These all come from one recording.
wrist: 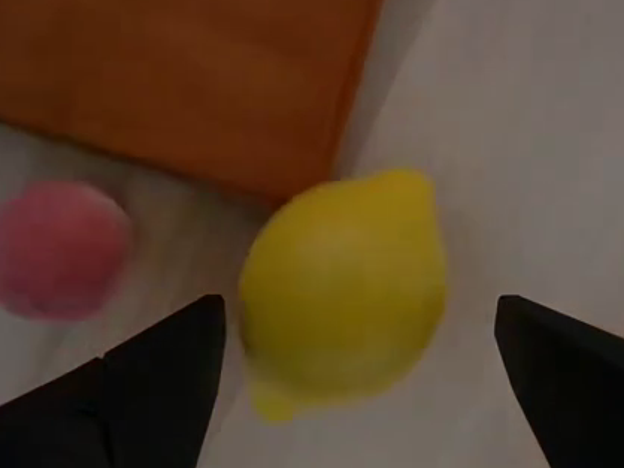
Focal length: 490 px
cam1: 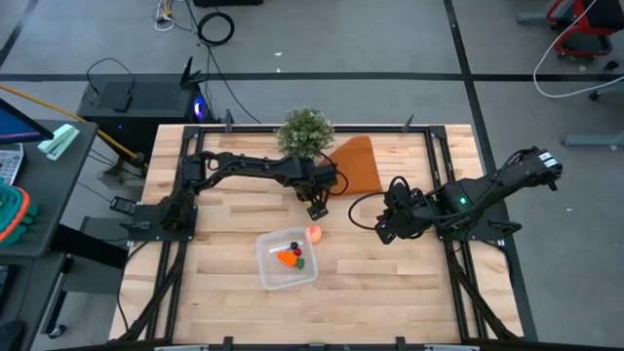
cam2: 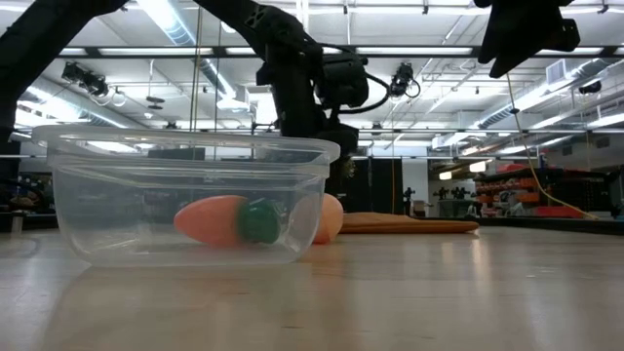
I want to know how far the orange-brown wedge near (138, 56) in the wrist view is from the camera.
Roughly 10.4 centimeters
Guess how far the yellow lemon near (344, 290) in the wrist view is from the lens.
Roughly 8.5 centimeters
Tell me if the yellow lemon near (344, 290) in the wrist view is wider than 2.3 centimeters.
Yep
